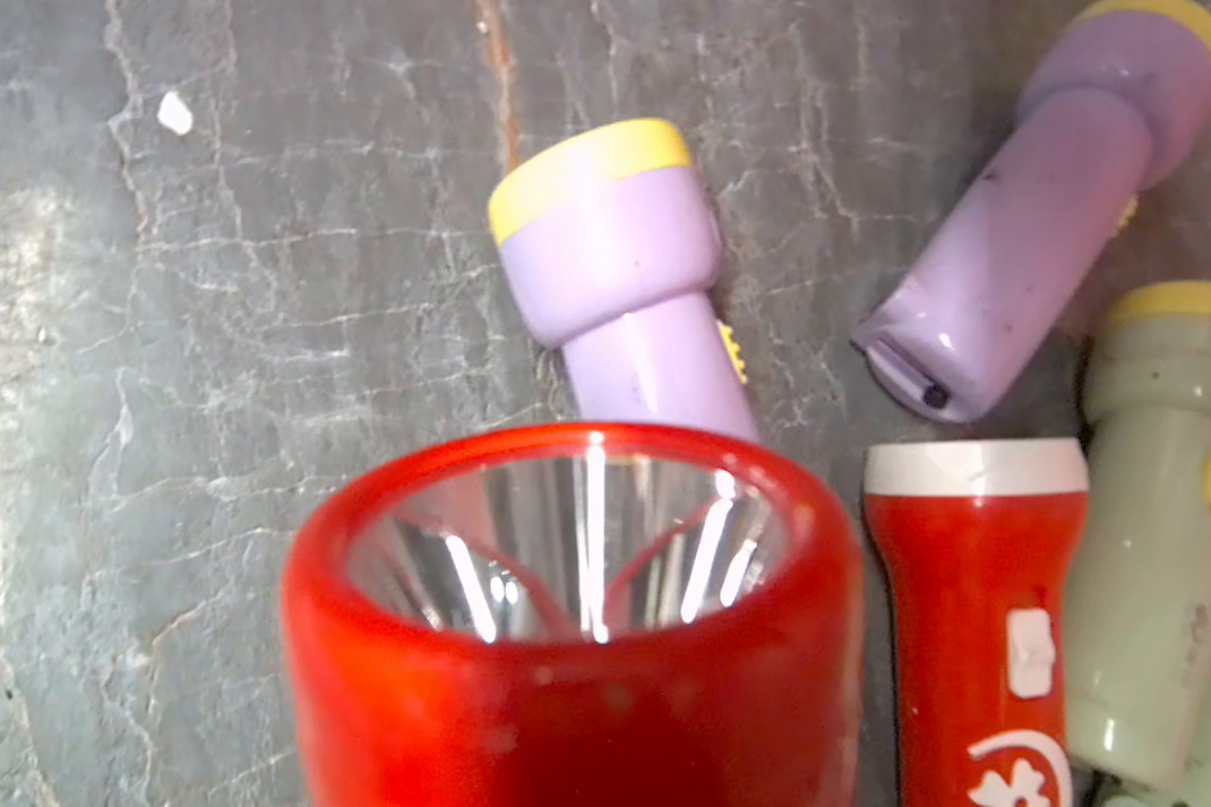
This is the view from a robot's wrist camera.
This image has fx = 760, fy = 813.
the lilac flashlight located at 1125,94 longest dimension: 12.7 cm
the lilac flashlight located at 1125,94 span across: 3.5 cm
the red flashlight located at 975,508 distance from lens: 16.5 cm
